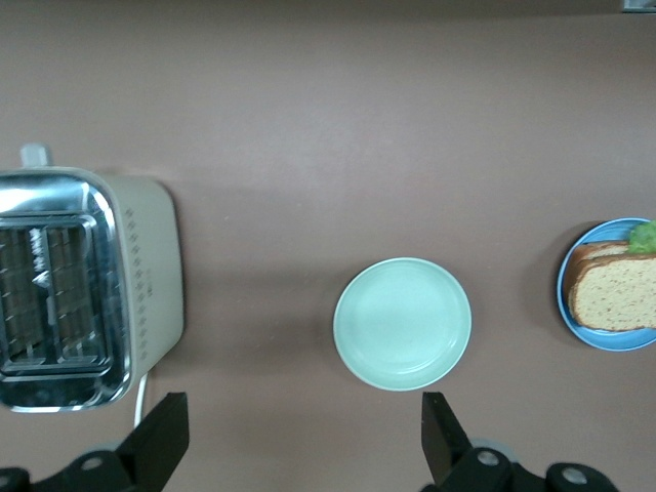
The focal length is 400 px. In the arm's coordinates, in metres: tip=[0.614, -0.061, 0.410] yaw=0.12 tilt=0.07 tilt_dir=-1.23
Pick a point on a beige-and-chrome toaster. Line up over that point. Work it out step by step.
Beige-and-chrome toaster: pixel (92, 286)
Going straight down, the gripper lands at: (320, 249)
Error right in the image ≈ -0.226 m
Error up in the image ≈ -0.005 m
Image right, in the arm's axes = (cos(yaw), sin(yaw)) = (cos(0.12), sin(0.12)) = (0.993, 0.120)
Image up, in the arm's axes = (-sin(yaw), cos(yaw)) = (-0.120, 0.993)
Move = error right * image right + error up * image up = -0.226 * (0.993, 0.120) + (-0.005) * (-0.120, 0.993) = (-0.224, -0.032) m
New position = tip + move = (0.614, -0.061) + (-0.224, -0.032) = (0.390, -0.093) m
Distance to move = sqrt((-0.224)^2 + (-0.032)^2) = 0.226 m
Lined up before the move (within 0.02 m)? 0.226 >= 0.02, so no
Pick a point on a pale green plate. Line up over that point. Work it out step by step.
Pale green plate: pixel (403, 324)
Going straight down, the gripper lands at: (320, 249)
Error right in the image ≈ 0.120 m
Error up in the image ≈ -0.114 m
Image right, in the arm's axes = (cos(yaw), sin(yaw)) = (cos(0.12), sin(0.12)) = (0.993, 0.120)
Image up, in the arm's axes = (-sin(yaw), cos(yaw)) = (-0.120, 0.993)
Move = error right * image right + error up * image up = 0.120 * (0.993, 0.120) + (-0.114) * (-0.120, 0.993) = (0.133, -0.099) m
New position = tip + move = (0.614, -0.061) + (0.133, -0.099) = (0.747, -0.160) m
Distance to move = sqrt(0.133^2 + (-0.099)^2) = 0.166 m
Lined up before the move (within 0.02 m)? 0.166 >= 0.02, so no
